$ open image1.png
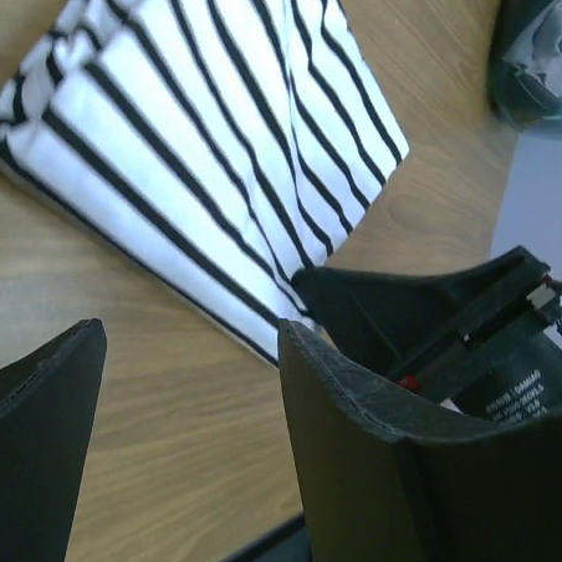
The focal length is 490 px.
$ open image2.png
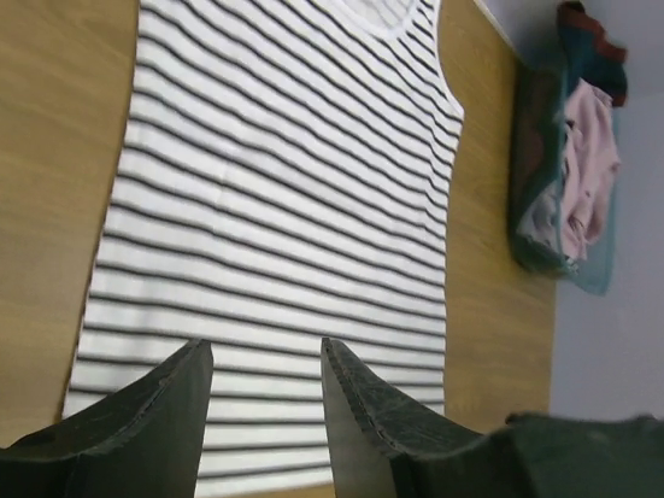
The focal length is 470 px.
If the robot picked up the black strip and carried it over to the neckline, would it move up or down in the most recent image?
up

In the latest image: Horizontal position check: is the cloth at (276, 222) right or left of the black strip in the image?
right

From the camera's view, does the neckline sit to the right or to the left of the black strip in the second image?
right

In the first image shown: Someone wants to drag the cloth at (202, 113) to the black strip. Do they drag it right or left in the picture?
left

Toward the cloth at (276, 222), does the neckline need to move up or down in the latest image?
down

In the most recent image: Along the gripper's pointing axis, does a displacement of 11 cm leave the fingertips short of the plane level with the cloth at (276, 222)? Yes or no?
yes

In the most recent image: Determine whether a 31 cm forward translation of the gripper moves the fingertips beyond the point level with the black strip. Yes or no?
yes

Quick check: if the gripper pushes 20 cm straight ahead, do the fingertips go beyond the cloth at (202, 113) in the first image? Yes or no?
yes

